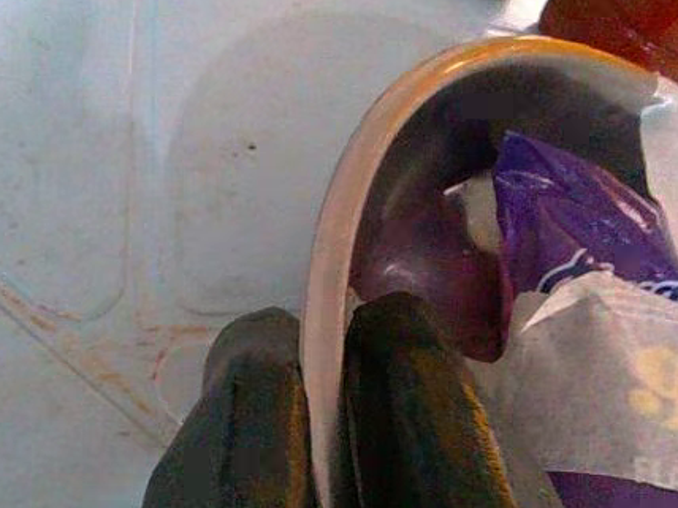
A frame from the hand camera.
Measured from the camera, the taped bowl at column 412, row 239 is 5in away.
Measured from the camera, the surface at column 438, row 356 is 3in away.
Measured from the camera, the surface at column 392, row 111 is 4in away.
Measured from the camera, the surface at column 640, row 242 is 5in away.
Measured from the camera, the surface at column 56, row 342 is 4in away.
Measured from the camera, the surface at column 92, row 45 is 5in away.
